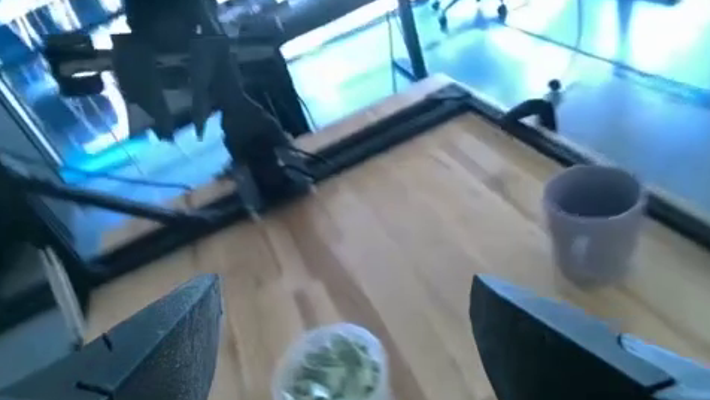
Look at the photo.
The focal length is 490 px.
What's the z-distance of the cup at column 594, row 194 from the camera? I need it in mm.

497 millimeters.

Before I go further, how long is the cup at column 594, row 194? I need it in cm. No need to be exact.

12 centimeters.

